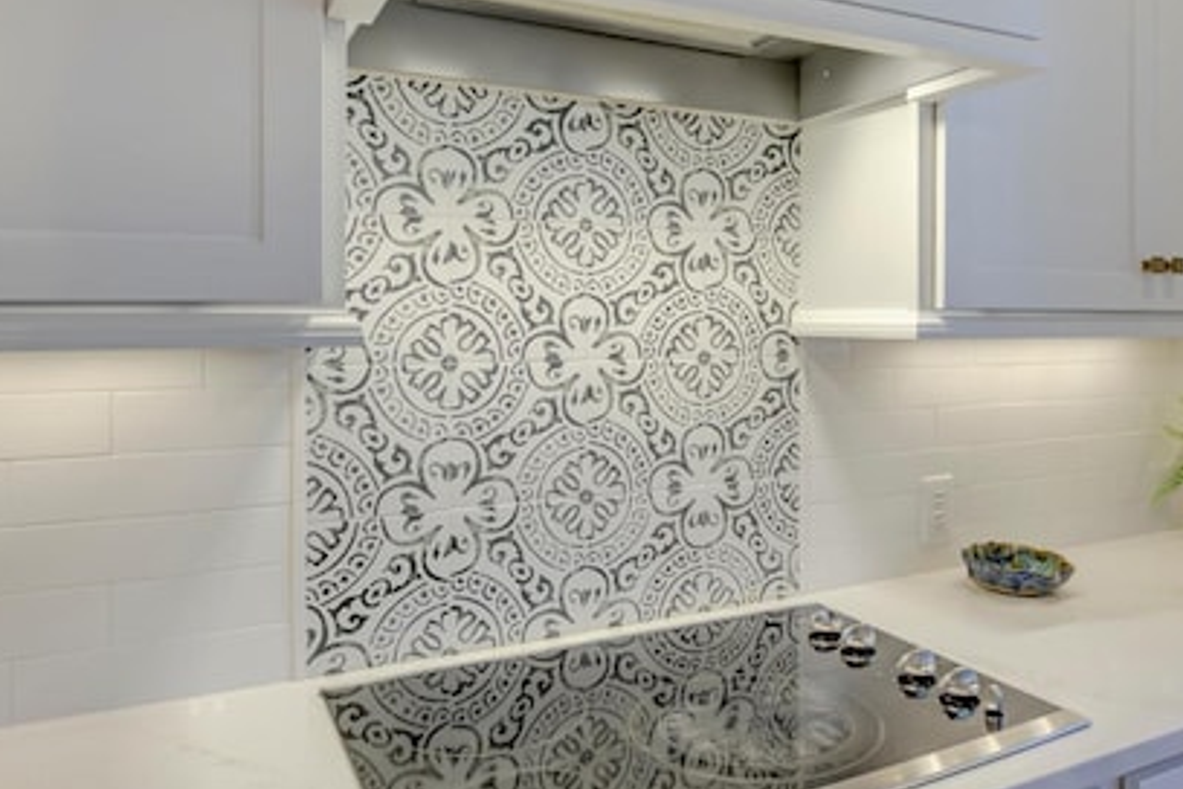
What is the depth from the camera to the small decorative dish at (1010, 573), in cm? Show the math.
Opposite edges: (961, 555), (1073, 573)
Actual span across the line of sight: about 19.0 cm
Span in pixels = sqrt((1073 - 961)^2 + (573 - 555)^2) = 113 px
Focal length: about 1010 px
Distance from the camera = focal length * actual span / span in pixels = 1010 * 19.0 / 113 = 169.8 cm
